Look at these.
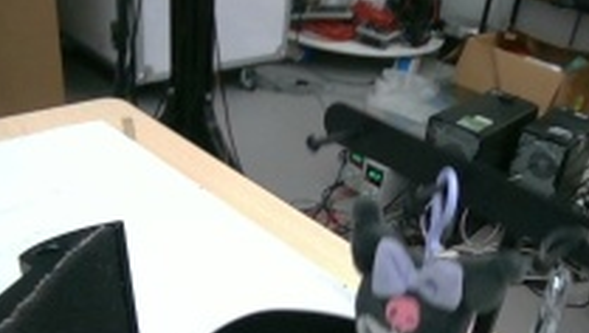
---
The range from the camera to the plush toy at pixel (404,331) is 0.304 m.
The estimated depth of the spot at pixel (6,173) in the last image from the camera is 0.623 m.
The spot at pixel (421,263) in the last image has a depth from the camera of 0.305 m.
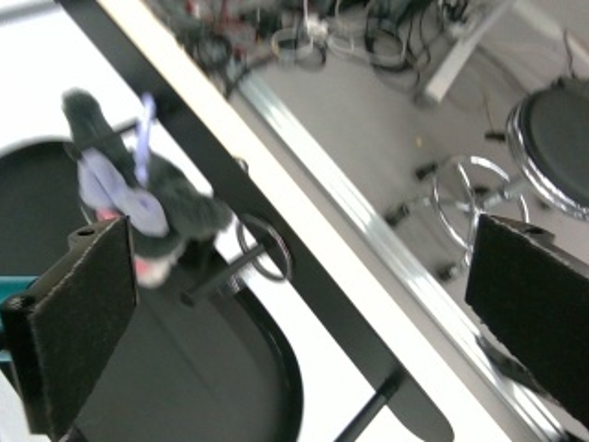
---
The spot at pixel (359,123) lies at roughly 1.348 m from the camera.
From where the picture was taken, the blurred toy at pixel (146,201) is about 0.174 m away.
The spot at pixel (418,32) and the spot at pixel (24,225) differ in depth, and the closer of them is the spot at pixel (24,225).
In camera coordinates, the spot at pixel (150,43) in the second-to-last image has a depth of 2.161 m.
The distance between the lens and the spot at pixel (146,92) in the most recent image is 0.158 m.
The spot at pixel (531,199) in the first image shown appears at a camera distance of 0.274 m.
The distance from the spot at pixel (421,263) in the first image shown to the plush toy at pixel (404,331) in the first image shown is 0.036 m.
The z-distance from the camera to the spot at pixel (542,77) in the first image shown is 2.397 m.
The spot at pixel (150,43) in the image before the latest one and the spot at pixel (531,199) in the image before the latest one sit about 2.019 m from each other.
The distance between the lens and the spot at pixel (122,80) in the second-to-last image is 1.552 m.
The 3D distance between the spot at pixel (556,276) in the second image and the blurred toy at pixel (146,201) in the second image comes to 0.152 m.
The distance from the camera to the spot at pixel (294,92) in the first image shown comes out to 2.713 m.
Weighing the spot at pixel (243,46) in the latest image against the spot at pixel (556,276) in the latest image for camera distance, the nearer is the spot at pixel (556,276) in the latest image.
